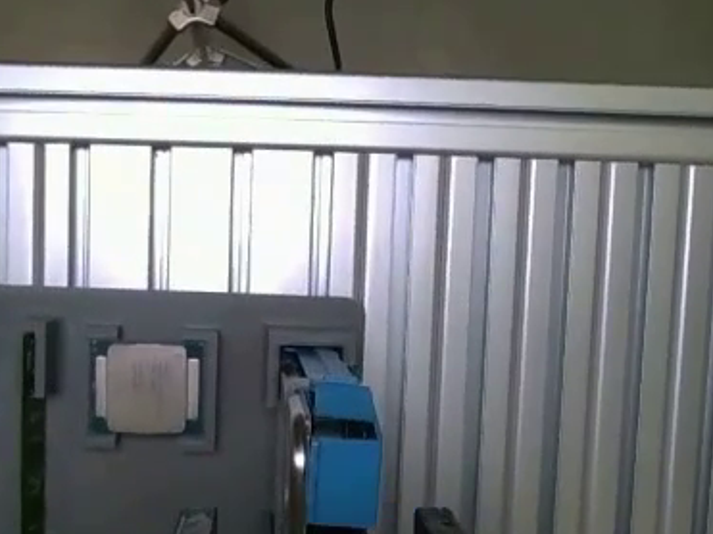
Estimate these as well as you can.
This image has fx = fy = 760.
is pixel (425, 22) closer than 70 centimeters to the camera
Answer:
Nope
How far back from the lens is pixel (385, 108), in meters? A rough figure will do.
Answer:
0.38 meters
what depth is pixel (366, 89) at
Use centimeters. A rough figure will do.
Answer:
37 centimeters
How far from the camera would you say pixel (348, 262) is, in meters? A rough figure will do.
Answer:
0.38 meters
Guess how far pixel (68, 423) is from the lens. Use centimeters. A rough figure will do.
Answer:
35 centimeters
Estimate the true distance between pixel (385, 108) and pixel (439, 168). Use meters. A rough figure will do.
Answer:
0.04 meters
